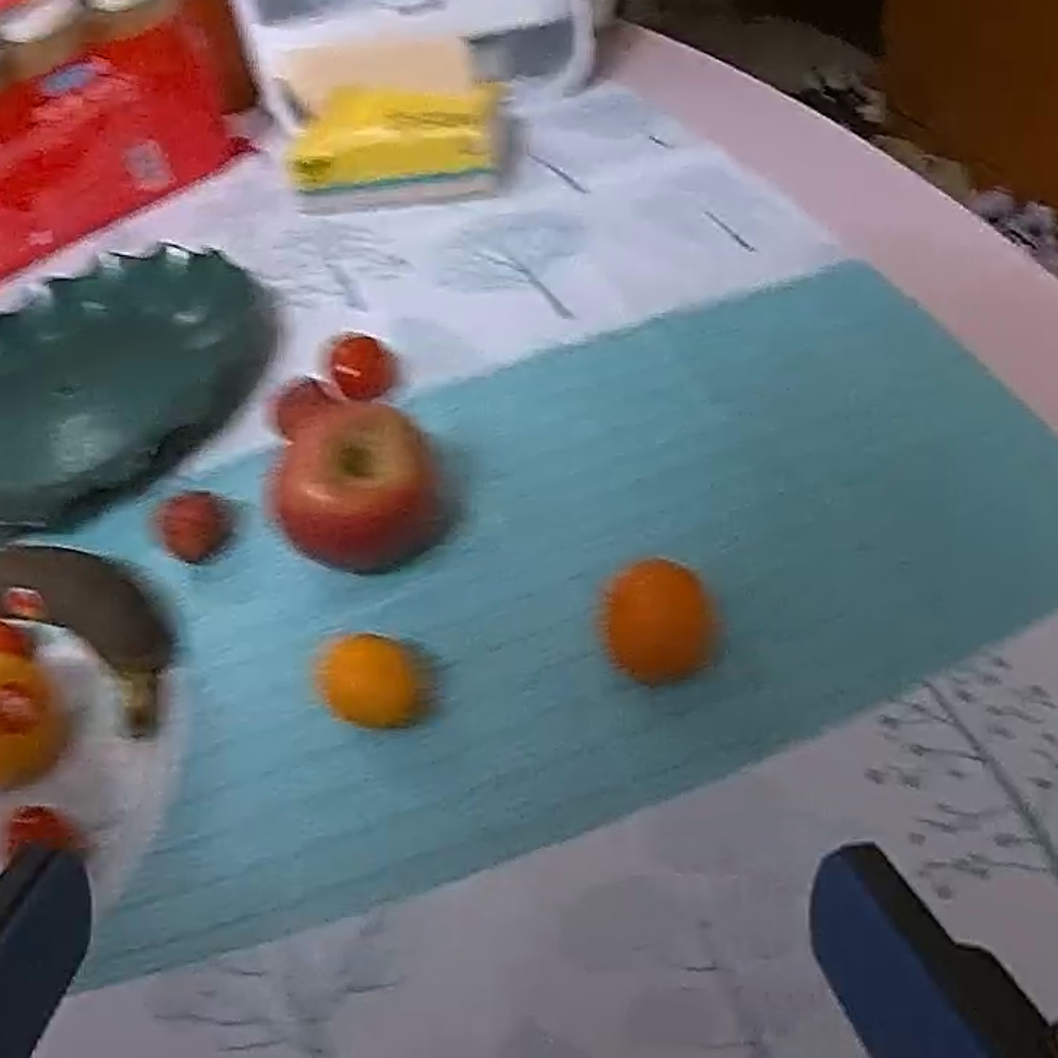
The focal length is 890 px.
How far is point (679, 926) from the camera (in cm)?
24.5
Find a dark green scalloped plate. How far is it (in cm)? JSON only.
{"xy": [87, 392], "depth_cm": 46.4}
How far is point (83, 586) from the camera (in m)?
0.338
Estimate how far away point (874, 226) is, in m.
0.443
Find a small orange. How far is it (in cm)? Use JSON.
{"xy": [660, 626], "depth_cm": 27.5}
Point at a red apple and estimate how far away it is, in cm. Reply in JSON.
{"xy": [354, 483], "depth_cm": 31.4}
